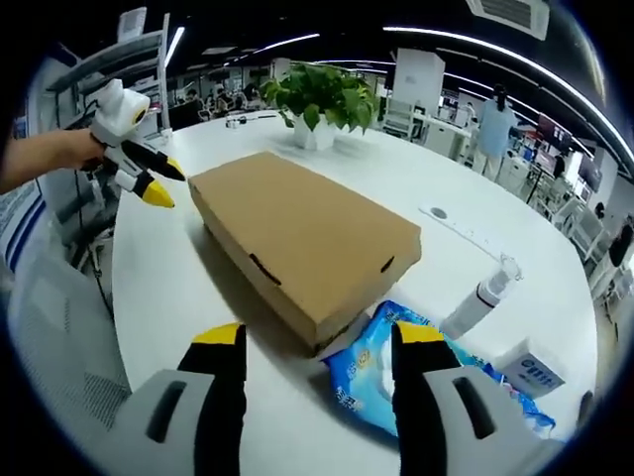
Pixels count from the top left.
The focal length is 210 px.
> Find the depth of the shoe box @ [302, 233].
~18.9 cm
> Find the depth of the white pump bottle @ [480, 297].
~14.6 cm
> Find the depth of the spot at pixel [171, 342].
~17.2 cm
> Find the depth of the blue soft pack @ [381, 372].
~13.8 cm
